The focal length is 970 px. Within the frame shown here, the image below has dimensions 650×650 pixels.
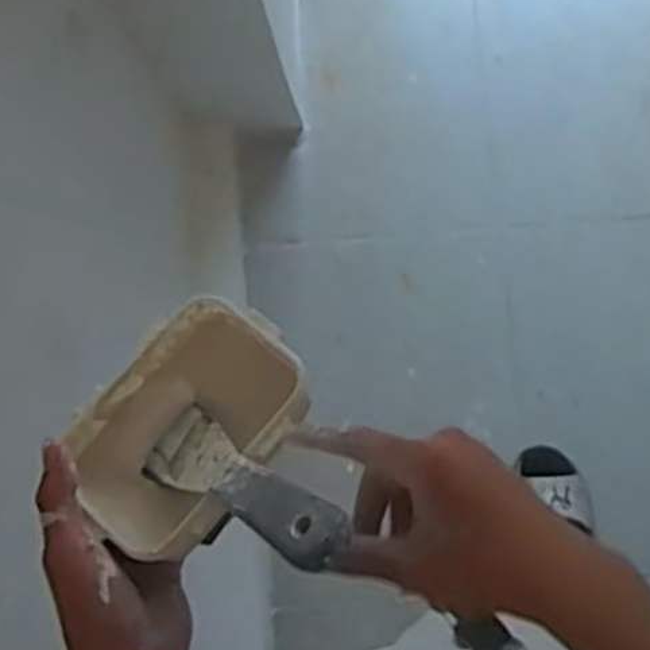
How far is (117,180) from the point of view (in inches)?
41.73

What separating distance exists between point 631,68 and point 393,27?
46.2 centimetres

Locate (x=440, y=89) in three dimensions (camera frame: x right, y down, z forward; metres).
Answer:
(0.217, -0.442, 1.776)

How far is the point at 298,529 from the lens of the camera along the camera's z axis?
1.572ft

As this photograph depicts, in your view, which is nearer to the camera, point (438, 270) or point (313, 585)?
point (313, 585)

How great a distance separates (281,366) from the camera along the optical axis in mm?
560

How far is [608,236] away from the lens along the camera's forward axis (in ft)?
5.353

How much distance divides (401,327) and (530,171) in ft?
1.220

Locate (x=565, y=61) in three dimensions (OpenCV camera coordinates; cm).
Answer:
(45.9, -50.2, 177.8)

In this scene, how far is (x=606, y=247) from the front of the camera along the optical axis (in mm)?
1628

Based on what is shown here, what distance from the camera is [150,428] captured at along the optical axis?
594 mm

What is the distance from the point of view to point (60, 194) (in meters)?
1.027

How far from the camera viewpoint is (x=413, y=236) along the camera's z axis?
5.508 feet

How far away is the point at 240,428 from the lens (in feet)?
1.858

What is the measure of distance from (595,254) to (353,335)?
43.7 centimetres

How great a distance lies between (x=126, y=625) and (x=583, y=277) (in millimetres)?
1244

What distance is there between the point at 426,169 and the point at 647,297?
1.478ft

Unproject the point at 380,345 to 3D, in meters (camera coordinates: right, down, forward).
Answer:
(0.097, 0.034, 1.641)

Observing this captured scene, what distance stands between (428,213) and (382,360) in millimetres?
276

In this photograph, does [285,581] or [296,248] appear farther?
[296,248]

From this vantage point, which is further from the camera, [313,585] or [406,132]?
[406,132]
